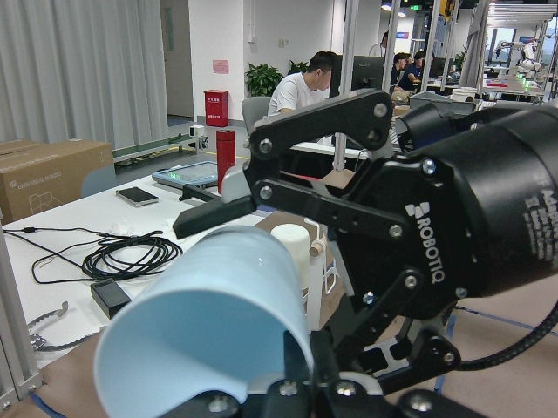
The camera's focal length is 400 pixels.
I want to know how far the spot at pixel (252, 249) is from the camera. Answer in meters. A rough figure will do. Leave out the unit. 0.18
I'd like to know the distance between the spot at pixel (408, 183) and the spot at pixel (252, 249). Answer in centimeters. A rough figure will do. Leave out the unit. 7
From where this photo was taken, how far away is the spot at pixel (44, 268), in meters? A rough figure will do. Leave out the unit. 0.93
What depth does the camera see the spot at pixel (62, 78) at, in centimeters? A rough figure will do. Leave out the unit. 358
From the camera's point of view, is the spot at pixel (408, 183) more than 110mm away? yes
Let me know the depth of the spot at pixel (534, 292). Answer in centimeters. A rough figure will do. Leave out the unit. 76
